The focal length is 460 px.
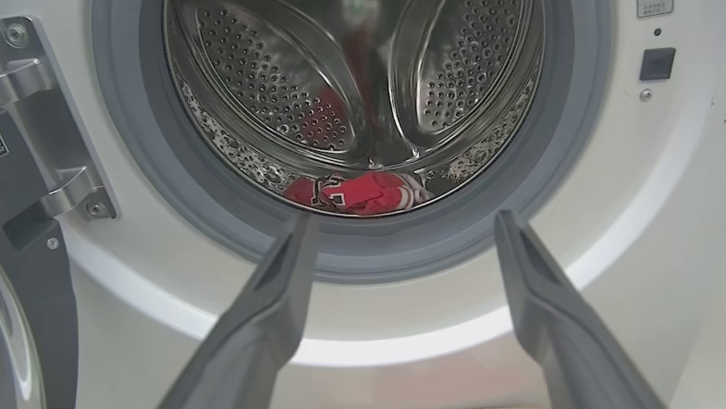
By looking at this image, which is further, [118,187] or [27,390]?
[118,187]

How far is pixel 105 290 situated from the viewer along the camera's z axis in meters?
0.32

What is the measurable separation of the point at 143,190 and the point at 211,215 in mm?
45

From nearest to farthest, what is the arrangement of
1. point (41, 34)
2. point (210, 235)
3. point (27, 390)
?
point (27, 390) < point (41, 34) < point (210, 235)

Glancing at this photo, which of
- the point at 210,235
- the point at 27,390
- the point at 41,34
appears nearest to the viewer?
the point at 27,390

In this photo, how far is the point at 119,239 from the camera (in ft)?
1.06

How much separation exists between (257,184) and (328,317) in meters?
0.12

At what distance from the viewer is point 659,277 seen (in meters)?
0.34

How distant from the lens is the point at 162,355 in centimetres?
36.0

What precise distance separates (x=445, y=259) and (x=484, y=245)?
30 mm

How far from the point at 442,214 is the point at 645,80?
0.17 m

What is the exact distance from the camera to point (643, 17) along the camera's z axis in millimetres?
244

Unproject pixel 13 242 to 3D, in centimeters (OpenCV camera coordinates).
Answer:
(-17.9, 1.9, 24.2)

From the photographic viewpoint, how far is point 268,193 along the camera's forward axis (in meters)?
0.36

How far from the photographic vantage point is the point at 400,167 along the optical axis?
0.38 meters

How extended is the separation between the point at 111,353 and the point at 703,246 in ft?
1.46

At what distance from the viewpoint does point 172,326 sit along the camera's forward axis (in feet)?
1.13

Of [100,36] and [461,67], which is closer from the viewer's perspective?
[100,36]

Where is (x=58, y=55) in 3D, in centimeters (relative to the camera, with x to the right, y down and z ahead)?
(-17.1, -8.3, 25.2)

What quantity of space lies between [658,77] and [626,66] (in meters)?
0.02

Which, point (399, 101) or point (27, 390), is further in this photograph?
point (399, 101)

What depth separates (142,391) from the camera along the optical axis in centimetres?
38.3

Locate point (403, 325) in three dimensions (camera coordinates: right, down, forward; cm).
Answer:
(3.2, 9.8, 37.6)
